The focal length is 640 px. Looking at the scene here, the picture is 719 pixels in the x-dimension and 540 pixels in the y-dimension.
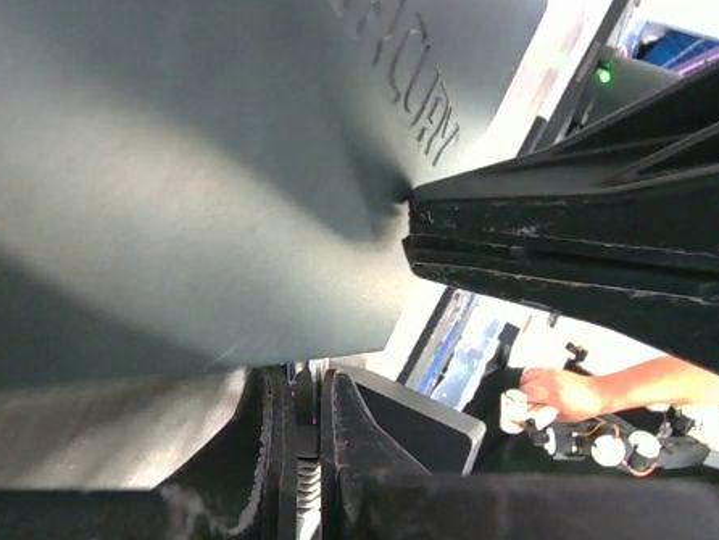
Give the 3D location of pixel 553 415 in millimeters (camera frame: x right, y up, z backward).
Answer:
(256, -192, -844)

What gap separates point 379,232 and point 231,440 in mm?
55

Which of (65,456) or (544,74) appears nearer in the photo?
(65,456)

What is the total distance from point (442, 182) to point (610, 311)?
0.042 metres

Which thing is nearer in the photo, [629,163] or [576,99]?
[629,163]

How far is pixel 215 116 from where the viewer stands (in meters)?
0.066

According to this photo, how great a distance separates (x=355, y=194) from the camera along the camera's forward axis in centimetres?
11.0

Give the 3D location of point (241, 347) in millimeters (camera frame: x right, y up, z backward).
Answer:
(-18, -12, -97)

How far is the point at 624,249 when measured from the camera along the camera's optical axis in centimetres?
9.8

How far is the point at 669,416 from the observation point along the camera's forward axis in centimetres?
91.1

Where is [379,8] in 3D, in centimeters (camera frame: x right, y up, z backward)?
(0.3, 3.5, -8.6)

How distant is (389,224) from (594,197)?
44mm

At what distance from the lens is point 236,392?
0.154 meters

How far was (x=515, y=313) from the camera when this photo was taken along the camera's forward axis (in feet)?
3.133

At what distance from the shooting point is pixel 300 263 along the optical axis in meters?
0.103

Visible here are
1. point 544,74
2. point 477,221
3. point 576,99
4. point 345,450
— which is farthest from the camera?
point 576,99

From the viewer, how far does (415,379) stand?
426 millimetres

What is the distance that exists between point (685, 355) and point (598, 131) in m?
0.050

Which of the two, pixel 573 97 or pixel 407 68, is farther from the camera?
pixel 573 97

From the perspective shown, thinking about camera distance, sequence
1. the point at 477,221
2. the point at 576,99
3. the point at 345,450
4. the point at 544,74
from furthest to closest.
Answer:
the point at 576,99 > the point at 544,74 > the point at 477,221 > the point at 345,450

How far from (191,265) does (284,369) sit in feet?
0.215

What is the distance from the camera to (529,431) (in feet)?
2.821

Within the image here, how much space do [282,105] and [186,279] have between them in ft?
0.078
